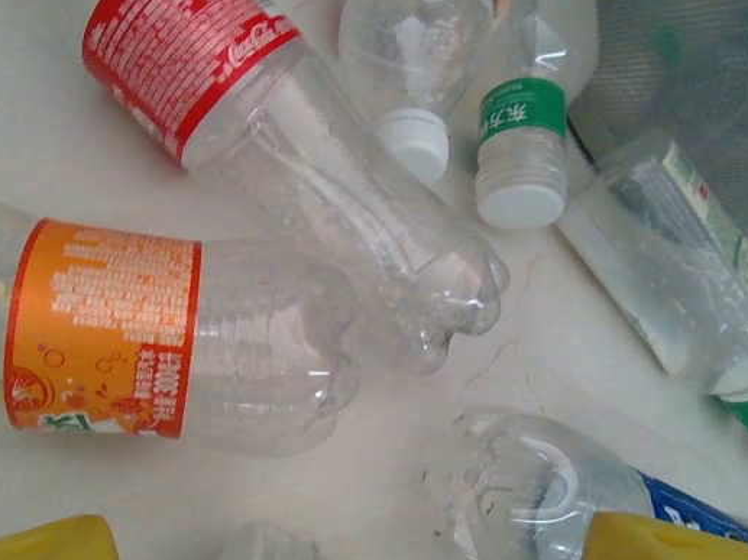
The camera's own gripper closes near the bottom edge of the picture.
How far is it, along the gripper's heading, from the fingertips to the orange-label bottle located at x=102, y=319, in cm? 5.0 centimeters.
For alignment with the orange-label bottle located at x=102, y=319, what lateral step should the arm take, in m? Left 0.057 meters.
